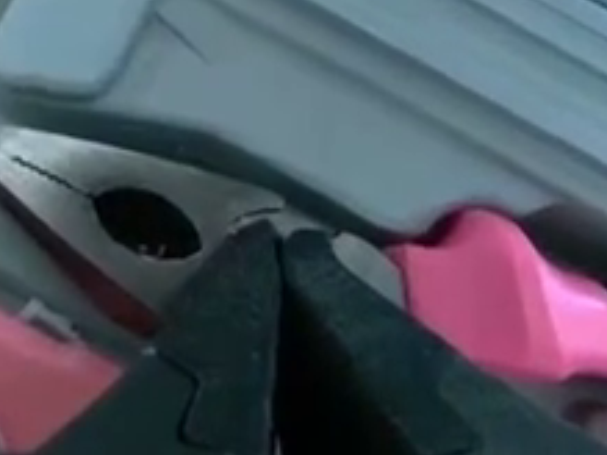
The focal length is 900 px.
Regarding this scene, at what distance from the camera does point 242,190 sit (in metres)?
0.099

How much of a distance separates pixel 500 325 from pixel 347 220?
0.062 ft

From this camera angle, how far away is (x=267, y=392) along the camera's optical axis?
2.85 inches

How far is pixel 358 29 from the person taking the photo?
9.8 centimetres

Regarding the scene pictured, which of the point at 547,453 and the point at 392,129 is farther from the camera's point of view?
the point at 392,129

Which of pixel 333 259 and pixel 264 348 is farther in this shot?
pixel 333 259

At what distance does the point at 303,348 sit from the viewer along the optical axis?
88mm

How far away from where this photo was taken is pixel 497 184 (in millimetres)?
104

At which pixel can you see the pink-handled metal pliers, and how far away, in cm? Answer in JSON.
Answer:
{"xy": [436, 276], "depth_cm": 9.9}

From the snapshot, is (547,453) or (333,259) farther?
(333,259)

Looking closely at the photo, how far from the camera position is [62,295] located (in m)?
0.100

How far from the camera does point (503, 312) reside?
97 millimetres

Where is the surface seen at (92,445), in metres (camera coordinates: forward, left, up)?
(0.060, 0.014, -0.015)

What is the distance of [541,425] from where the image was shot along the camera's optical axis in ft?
0.222

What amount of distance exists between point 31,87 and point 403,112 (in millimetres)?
41

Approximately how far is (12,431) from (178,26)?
46 mm

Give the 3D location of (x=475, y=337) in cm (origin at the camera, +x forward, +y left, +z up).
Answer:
(9.7, -1.7, -1.1)

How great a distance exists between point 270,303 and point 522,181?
0.113 ft
